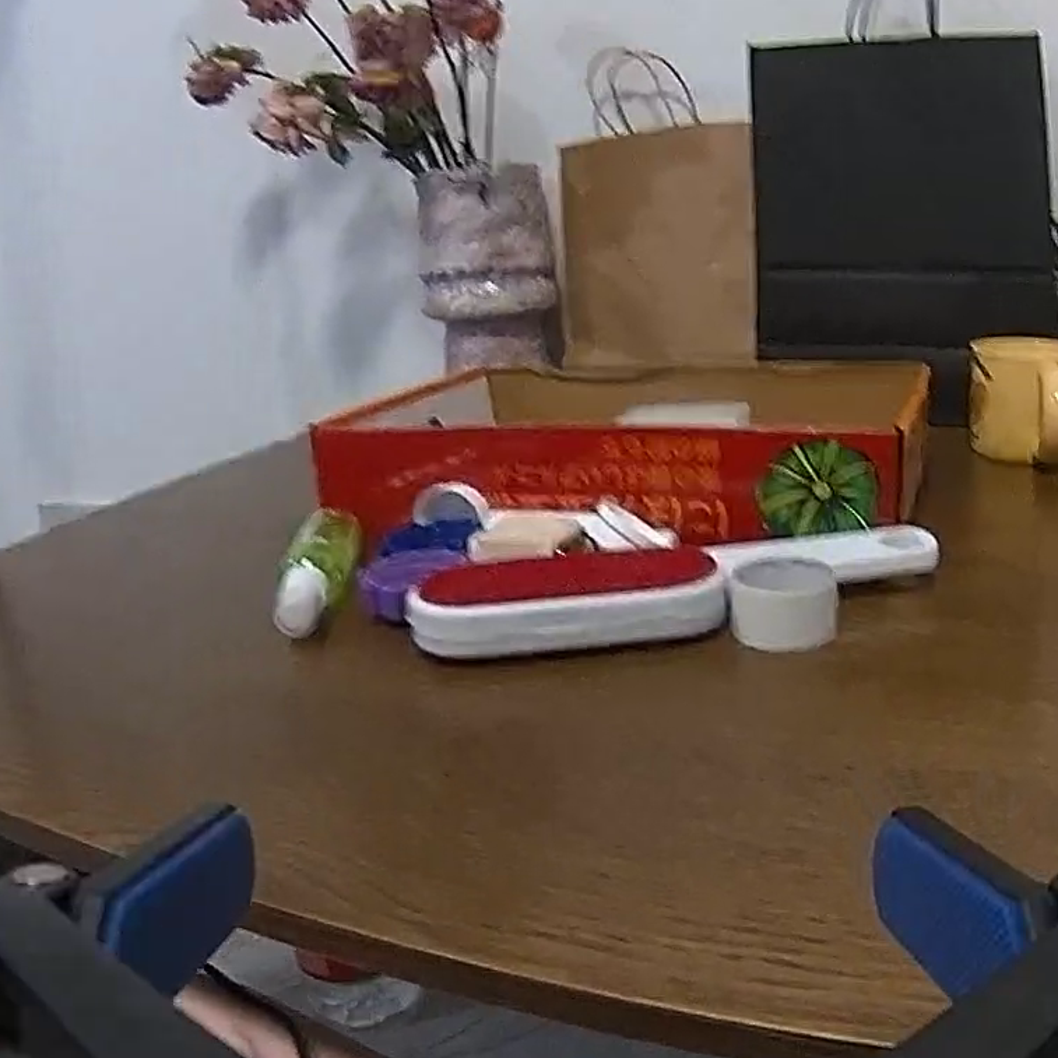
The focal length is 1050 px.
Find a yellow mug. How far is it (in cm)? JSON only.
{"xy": [1034, 400], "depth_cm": 65.2}
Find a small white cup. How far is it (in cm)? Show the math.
Location: (786, 607)
Endpoints: (728, 605), (839, 605)
Span in pixels = 839 − 728 = 111 px
Real span ≈ 4.5 cm
Depth = focal length × real span / span in pixels = 1050 × 4.5 / 111 = 42.6 cm
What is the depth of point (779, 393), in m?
0.69
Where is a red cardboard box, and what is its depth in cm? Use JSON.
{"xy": [622, 460], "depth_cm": 51.2}
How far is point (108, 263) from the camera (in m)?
1.32
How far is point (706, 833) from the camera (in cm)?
29.8
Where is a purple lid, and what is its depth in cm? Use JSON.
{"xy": [401, 582], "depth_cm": 46.5}
